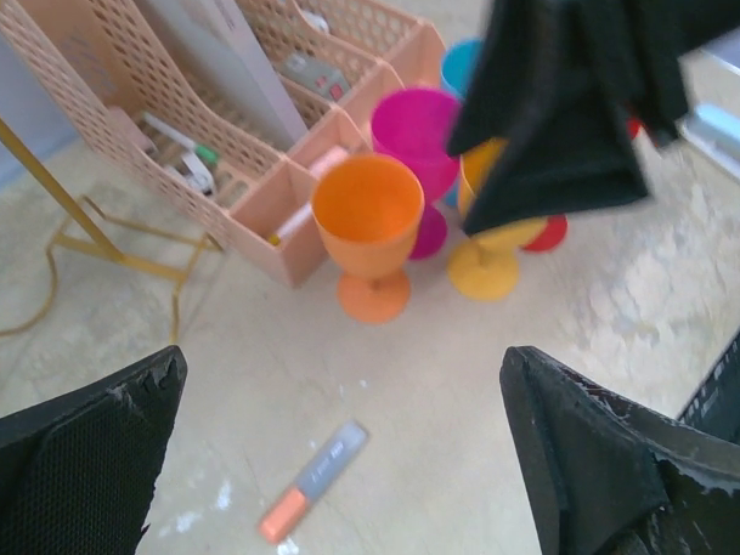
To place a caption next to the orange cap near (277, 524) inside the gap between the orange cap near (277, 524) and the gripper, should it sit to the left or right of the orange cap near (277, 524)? Right
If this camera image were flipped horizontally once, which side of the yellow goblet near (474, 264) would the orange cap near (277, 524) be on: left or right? Right
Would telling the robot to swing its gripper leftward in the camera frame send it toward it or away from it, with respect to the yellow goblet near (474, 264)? Away from it
